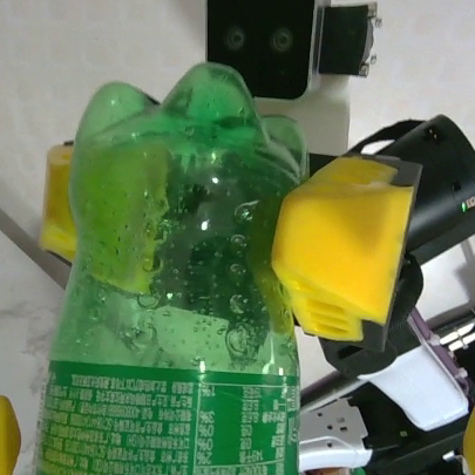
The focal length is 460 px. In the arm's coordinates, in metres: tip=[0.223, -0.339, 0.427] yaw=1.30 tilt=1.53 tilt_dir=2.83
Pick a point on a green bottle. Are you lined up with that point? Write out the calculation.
Green bottle: pixel (165, 457)
Going straight down, the gripper lands at: (241, 422)
Error right in the picture: about -0.012 m
Error up in the picture: about -0.012 m
Picture right, in the arm's axes = (cos(yaw), sin(yaw)) = (cos(1.30), sin(1.30)) = (0.267, 0.964)
Picture up, in the arm's axes = (-sin(yaw), cos(yaw)) = (-0.964, 0.267)
Move = error right * picture right + error up * picture up = -0.012 * (0.267, 0.964) + (-0.012) * (-0.964, 0.267) = (0.008, -0.015) m
Target = tip + move = (0.223, -0.339) + (0.008, -0.015) = (0.231, -0.354) m
Length of the move = sqrt(0.008^2 + (-0.015)^2) = 0.017 m
Lined up (within 0.02 m)? 0.017 < 0.02, so yes
